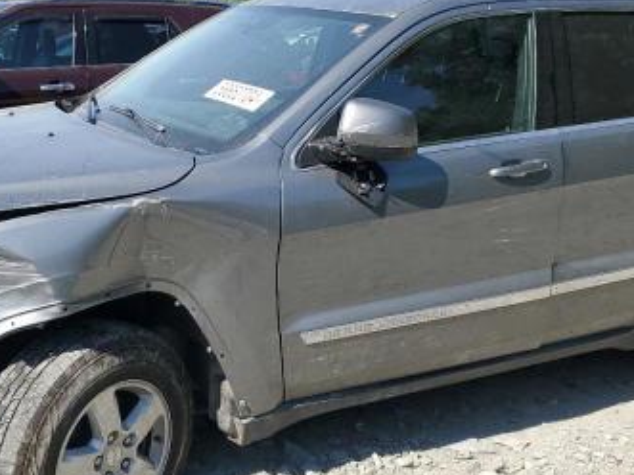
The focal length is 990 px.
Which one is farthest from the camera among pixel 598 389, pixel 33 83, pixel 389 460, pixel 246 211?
pixel 33 83

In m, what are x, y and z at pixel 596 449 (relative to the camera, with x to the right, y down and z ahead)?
(1.19, 0.90, 4.23)

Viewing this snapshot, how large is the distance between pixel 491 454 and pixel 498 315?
0.62 m

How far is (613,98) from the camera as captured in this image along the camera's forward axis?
420 cm

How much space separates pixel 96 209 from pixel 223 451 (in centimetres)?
138

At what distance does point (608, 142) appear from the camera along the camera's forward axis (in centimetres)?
409

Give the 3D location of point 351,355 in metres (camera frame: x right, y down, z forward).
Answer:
(0.12, 0.43, 3.60)

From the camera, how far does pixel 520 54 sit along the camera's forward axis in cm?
398

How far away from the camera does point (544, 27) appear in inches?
159

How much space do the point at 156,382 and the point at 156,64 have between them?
5.53ft

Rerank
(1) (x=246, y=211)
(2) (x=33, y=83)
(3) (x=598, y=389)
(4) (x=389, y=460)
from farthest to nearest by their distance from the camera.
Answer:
(2) (x=33, y=83), (3) (x=598, y=389), (4) (x=389, y=460), (1) (x=246, y=211)

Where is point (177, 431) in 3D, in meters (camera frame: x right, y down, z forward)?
(-0.49, 0.68, 3.41)

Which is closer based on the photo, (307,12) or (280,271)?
(280,271)

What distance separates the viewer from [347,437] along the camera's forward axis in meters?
4.18

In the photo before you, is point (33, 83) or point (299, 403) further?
point (33, 83)

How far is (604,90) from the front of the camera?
4177 mm

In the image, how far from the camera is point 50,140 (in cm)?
358

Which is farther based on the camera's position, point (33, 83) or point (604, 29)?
point (33, 83)

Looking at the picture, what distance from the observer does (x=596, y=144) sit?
4054 mm

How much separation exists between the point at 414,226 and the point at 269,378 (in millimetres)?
759

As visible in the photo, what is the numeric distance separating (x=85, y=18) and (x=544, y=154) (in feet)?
17.4

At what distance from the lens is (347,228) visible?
11.4ft

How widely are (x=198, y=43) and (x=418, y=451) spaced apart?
199 cm
